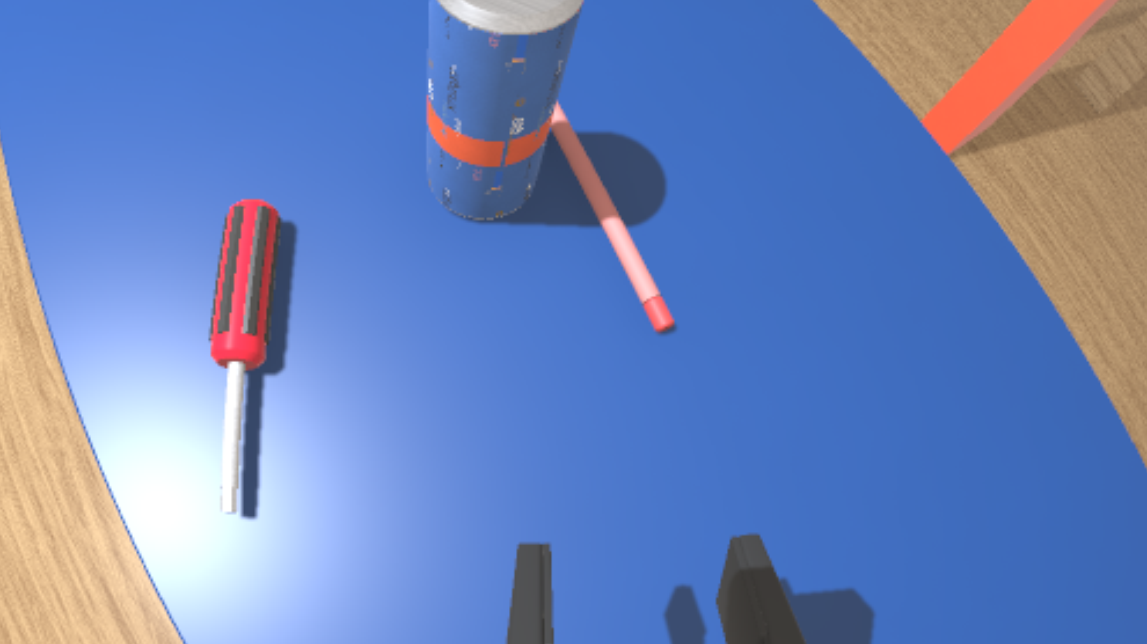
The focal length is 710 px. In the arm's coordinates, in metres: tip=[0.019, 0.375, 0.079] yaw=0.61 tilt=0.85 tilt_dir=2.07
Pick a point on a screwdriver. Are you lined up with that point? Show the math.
Screwdriver: at (242, 318)
Going straight down, the gripper lands at: (532, 575)
Gap right in the picture ~ -0.124 m
Gap up in the picture ~ 0.099 m
Picture right, in the arm's axes = (cos(yaw), sin(yaw)) = (cos(0.61), sin(0.61)) = (0.820, 0.573)
Picture up, in the arm's axes = (-sin(yaw), cos(yaw)) = (-0.573, 0.820)
Move = gap right * picture right + gap up * picture up = -0.124 * (0.820, 0.573) + 0.099 * (-0.573, 0.820) = (-0.158, 0.010) m
Target = tip + move = (0.019, 0.375) + (-0.158, 0.010) = (-0.139, 0.385) m
Length of the move = sqrt((-0.158)**2 + 0.010**2) = 0.158 m
Lined up (within 0.02 m)? 0.158 >= 0.02, so no
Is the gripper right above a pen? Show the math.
Pen: at (610, 223)
Going straight down, the gripper lands at: (532, 575)
Gap right in the picture ~ 0.036 m
Gap up in the picture ~ 0.160 m
Picture right, in the arm's axes = (cos(yaw), sin(yaw)) = (cos(0.61), sin(0.61)) = (0.820, 0.573)
Picture up, in the arm's axes = (-sin(yaw), cos(yaw)) = (-0.573, 0.820)
Move = gap right * picture right + gap up * picture up = 0.036 * (0.820, 0.573) + 0.160 * (-0.573, 0.820) = (-0.062, 0.152) m
Target = tip + move = (0.019, 0.375) + (-0.062, 0.152) = (-0.043, 0.527) m
Length of the move = sqrt((-0.062)**2 + 0.152**2) = 0.164 m
Lined up (within 0.02 m)? 0.164 >= 0.02, so no
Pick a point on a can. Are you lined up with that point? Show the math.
Can: at (497, 66)
Going straight down, the gripper lands at: (532, 575)
Gap right in the picture ~ -0.027 m
Gap up in the picture ~ 0.160 m
Picture right, in the arm's axes = (cos(yaw), sin(yaw)) = (cos(0.61), sin(0.61)) = (0.820, 0.573)
Picture up, in the arm's axes = (-sin(yaw), cos(yaw)) = (-0.573, 0.820)
Move = gap right * picture right + gap up * picture up = -0.027 * (0.820, 0.573) + 0.160 * (-0.573, 0.820) = (-0.114, 0.116) m
Target = tip + move = (0.019, 0.375) + (-0.114, 0.116) = (-0.095, 0.491) m
Length of the move = sqrt((-0.114)**2 + 0.116**2) = 0.163 m
Lined up (within 0.02 m)? 0.163 >= 0.02, so no
